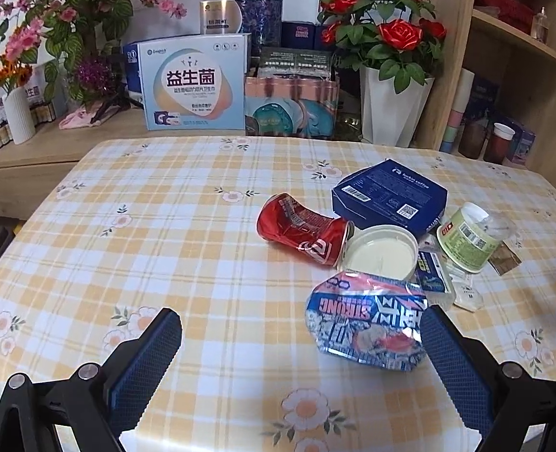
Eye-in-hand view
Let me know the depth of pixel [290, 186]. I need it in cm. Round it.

46

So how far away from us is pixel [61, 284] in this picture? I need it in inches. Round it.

11

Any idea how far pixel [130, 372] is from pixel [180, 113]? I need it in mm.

716

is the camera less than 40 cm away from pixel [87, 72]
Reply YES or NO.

NO

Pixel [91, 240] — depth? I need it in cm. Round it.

35

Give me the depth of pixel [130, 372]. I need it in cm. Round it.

7

